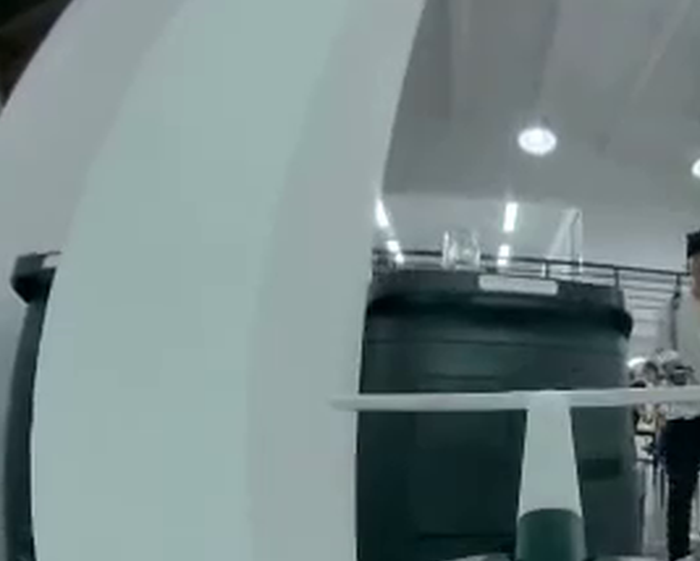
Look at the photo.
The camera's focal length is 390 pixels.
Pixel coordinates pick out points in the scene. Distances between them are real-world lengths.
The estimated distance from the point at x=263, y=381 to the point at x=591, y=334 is 57 centimeters.
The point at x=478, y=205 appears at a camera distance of 589 centimeters.
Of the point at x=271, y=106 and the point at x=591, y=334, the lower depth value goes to the point at x=271, y=106.
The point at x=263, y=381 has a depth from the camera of 27 centimeters.
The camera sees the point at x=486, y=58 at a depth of 454 centimeters.
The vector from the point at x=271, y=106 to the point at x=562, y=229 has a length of 613 centimeters.
